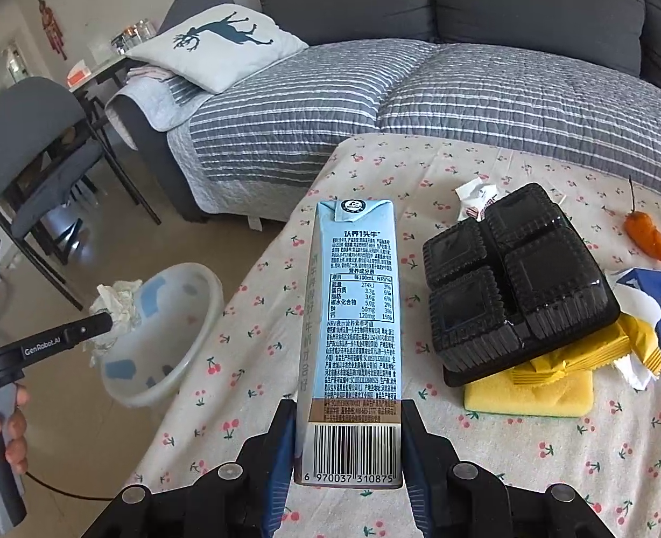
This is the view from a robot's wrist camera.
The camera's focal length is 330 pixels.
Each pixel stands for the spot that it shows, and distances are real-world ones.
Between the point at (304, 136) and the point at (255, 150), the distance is 0.131 metres.
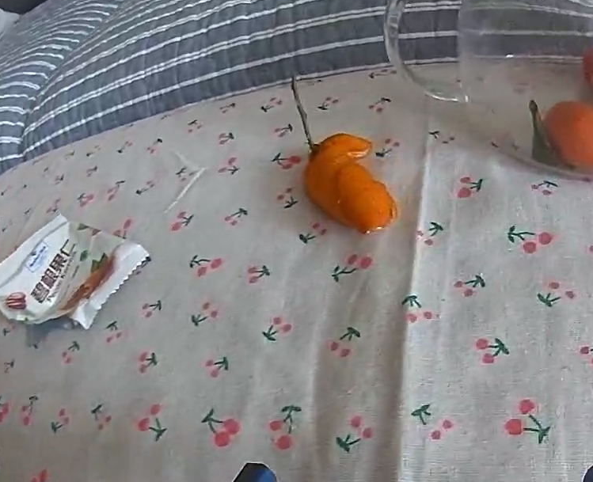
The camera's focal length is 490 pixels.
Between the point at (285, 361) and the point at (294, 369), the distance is 0.006 metres.
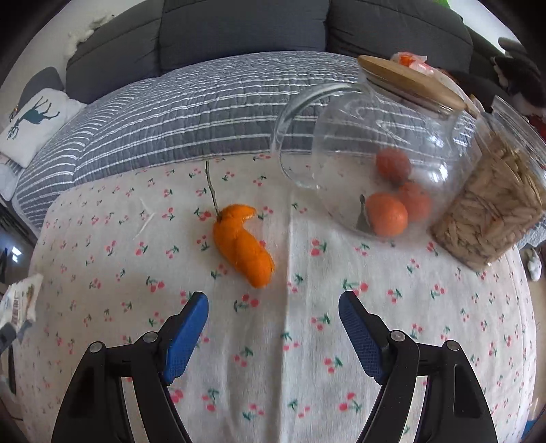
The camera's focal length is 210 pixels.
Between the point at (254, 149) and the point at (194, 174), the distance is 0.073 metres.
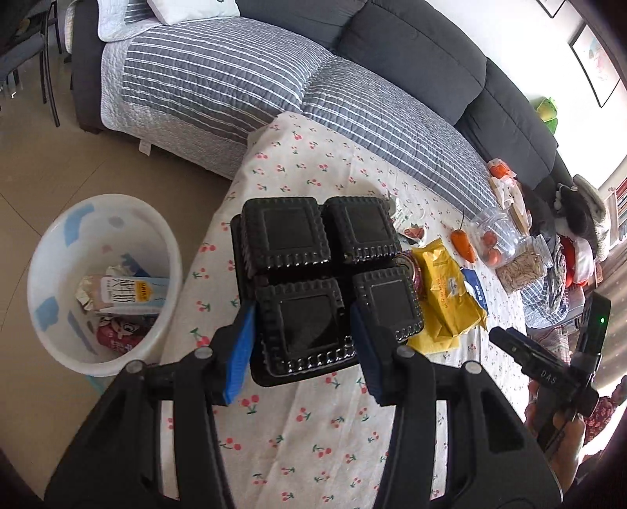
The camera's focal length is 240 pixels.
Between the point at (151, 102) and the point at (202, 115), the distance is 0.155 metres.
